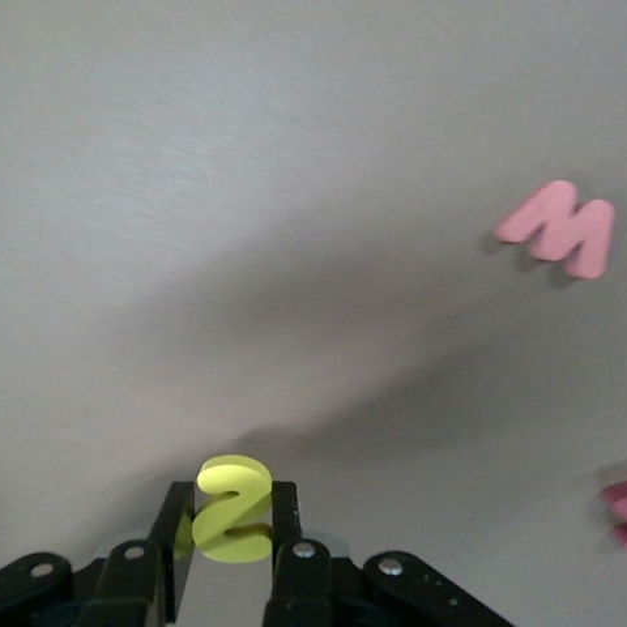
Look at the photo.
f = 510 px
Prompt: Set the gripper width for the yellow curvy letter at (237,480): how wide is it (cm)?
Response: 1.9 cm

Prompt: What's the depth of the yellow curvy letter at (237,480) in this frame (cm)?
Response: Roughly 14.1 cm from the viewpoint.

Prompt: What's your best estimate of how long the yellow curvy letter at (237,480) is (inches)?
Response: 1.3 in end to end.

